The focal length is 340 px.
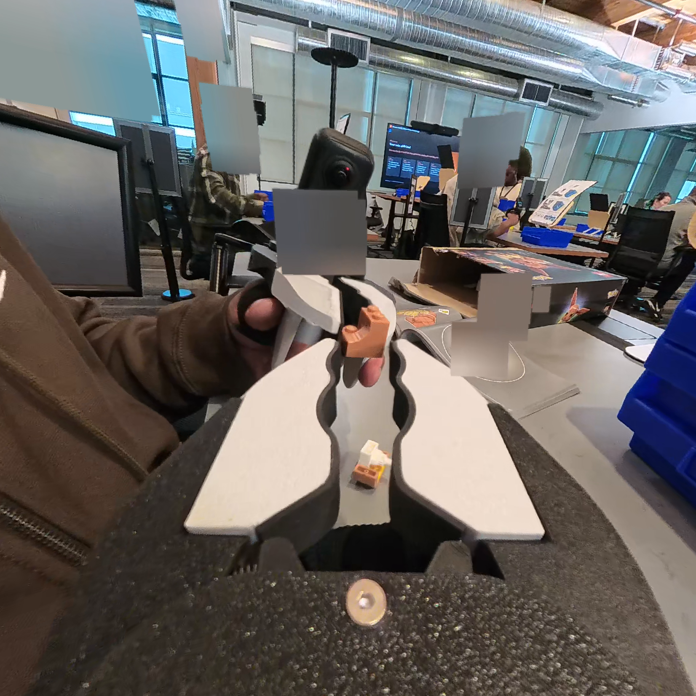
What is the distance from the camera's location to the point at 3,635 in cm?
11.8

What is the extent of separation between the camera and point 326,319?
0.146 meters

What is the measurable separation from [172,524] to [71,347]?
19.8cm

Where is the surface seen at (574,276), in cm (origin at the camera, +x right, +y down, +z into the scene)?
(39.2, -12.0, 56.7)

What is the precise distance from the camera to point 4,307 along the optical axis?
0.185 meters

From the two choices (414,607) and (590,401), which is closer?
(414,607)

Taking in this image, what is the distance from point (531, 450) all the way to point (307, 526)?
0.054m

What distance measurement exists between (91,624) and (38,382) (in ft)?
0.531

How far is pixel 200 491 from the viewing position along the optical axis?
6.9cm

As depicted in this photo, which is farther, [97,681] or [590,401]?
[590,401]

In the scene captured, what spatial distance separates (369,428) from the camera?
28.3cm

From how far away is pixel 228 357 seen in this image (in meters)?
0.295

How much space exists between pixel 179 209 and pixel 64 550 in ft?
7.470

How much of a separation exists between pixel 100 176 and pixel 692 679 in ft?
3.220

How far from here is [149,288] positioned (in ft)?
9.876

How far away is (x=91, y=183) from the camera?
706mm

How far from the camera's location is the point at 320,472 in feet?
0.239

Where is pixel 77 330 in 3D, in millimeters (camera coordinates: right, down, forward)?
(-193, -11, 259)

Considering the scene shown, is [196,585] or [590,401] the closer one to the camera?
[196,585]

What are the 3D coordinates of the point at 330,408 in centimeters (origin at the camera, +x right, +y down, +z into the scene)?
(-0.5, 1.9, 10.3)

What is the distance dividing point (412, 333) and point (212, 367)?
239 millimetres
